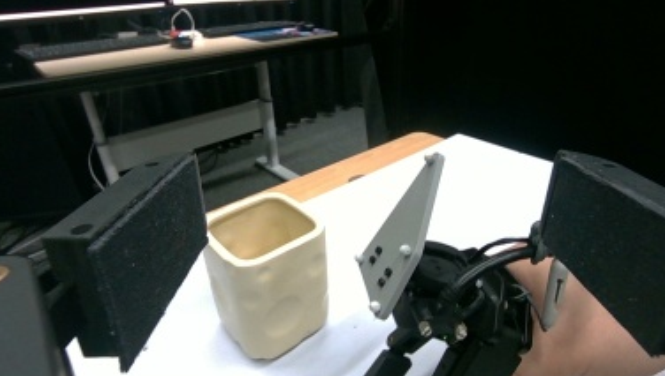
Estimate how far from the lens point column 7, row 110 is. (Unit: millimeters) Roughly 1413 millimeters.
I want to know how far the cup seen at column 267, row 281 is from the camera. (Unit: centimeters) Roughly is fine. It's roughly 27 centimeters from the lens.
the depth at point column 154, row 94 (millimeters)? 1904 millimeters, roughly.
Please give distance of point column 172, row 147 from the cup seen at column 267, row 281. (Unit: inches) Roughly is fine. It's about 64 inches.
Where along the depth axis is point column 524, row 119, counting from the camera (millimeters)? Point column 524, row 119 sits about 1166 millimeters away.
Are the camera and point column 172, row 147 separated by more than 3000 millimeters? No.
